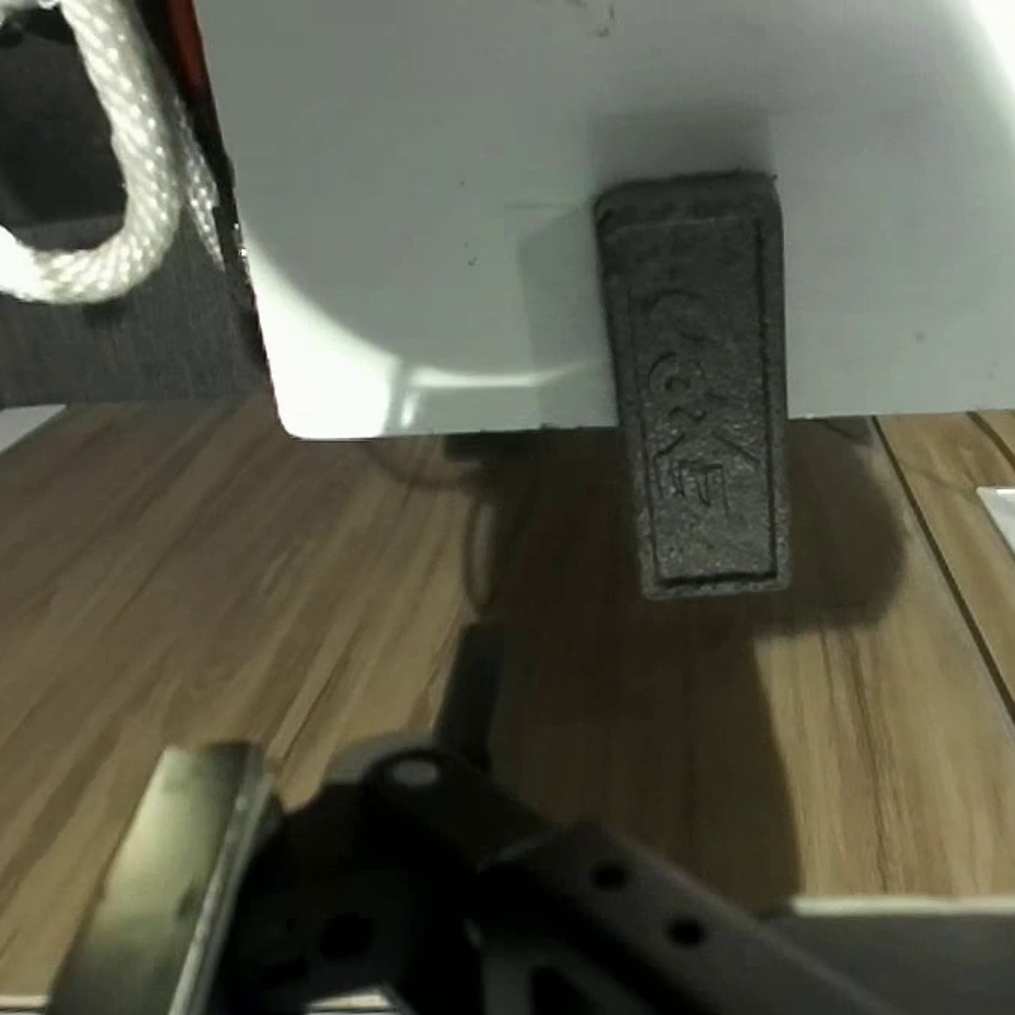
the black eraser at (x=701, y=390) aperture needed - 47 mm
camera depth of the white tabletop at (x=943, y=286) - 323 mm
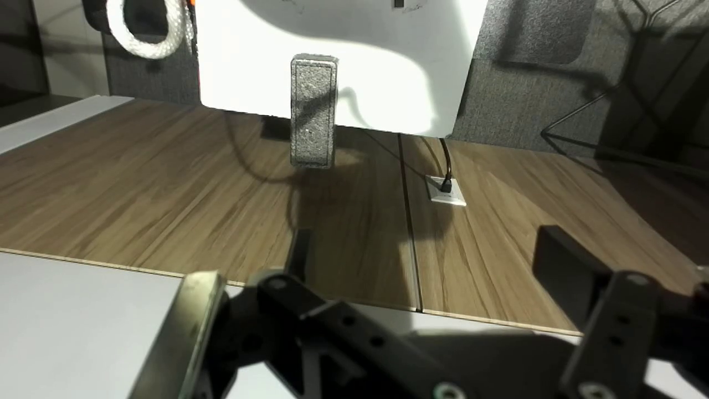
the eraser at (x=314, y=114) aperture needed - 47 mm
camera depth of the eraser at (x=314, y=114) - 435 mm
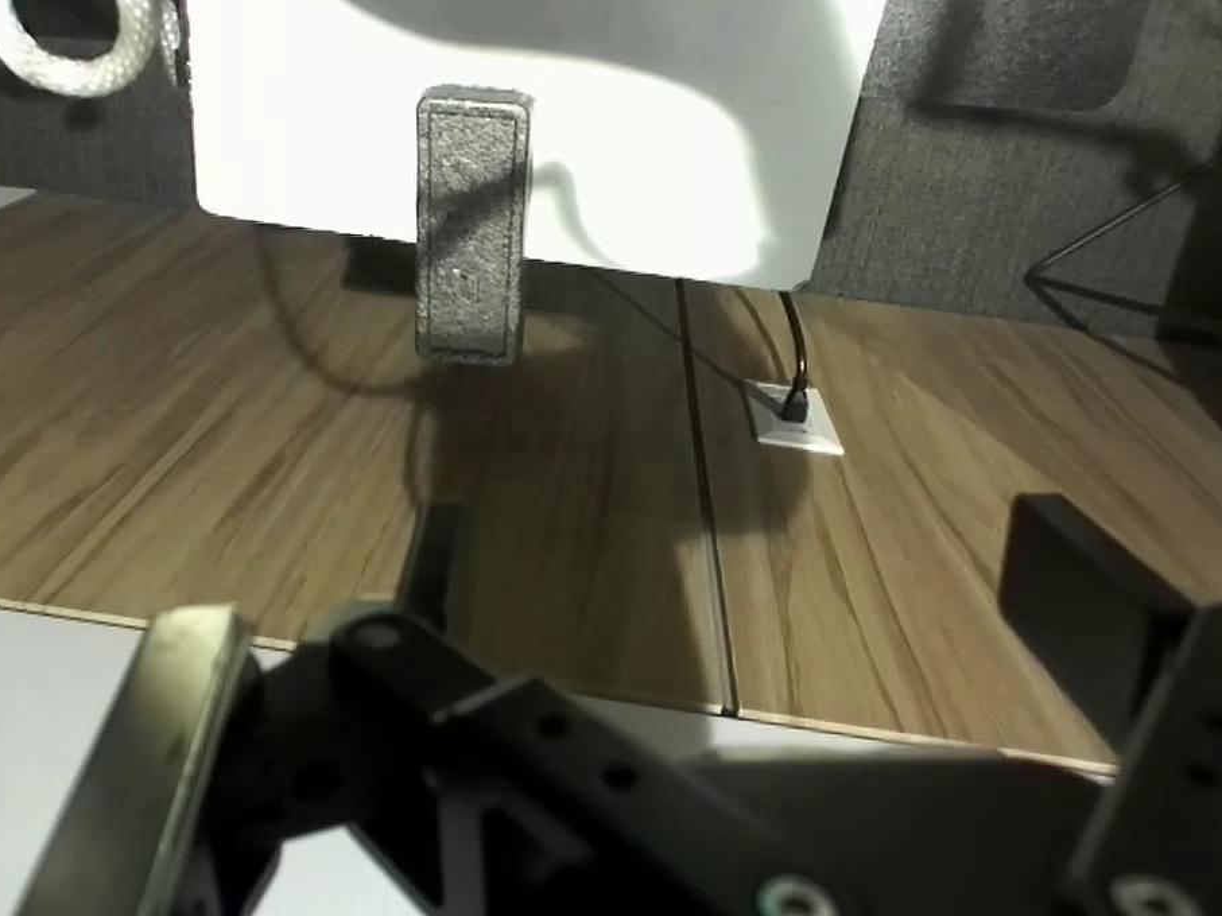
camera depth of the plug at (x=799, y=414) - 954 mm
